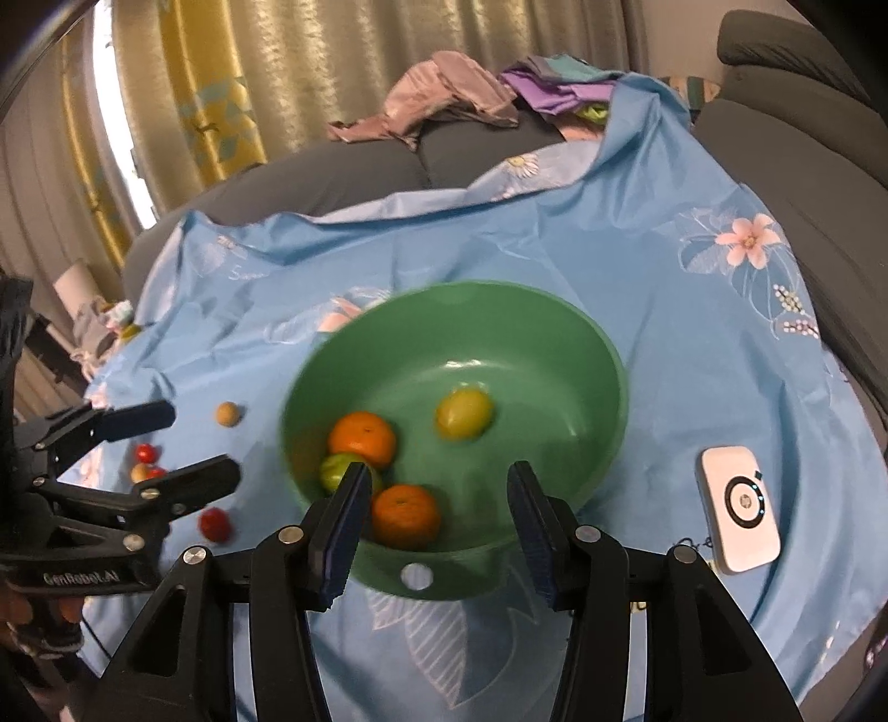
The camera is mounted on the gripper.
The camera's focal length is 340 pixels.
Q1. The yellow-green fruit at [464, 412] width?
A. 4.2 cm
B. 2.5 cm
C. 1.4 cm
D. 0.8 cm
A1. A

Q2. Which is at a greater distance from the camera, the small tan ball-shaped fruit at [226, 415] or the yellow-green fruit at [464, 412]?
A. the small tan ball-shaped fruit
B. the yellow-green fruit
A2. A

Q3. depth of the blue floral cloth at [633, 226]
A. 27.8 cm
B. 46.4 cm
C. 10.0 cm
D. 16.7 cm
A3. B

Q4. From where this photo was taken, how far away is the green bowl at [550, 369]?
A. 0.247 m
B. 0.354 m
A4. A

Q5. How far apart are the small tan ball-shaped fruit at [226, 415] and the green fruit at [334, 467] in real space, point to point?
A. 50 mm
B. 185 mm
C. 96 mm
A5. B

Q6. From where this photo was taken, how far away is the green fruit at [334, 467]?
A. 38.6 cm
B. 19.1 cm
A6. B

